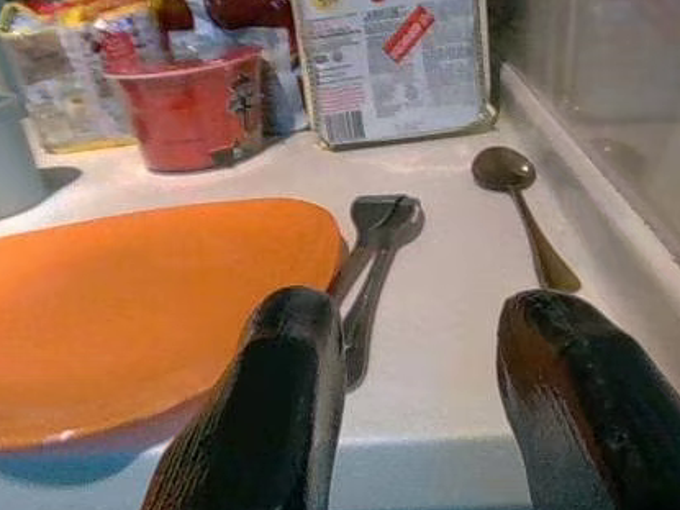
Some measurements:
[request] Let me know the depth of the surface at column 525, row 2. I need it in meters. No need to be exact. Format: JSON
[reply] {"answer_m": 0.48}
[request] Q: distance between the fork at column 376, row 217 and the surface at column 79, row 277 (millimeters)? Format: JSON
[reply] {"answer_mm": 167}
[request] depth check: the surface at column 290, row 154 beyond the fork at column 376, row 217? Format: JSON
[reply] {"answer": true}
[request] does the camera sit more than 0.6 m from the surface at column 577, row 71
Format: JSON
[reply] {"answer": false}
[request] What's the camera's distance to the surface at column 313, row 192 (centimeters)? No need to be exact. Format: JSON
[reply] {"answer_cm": 47}
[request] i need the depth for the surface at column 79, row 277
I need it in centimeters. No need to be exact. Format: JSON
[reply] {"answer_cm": 37}
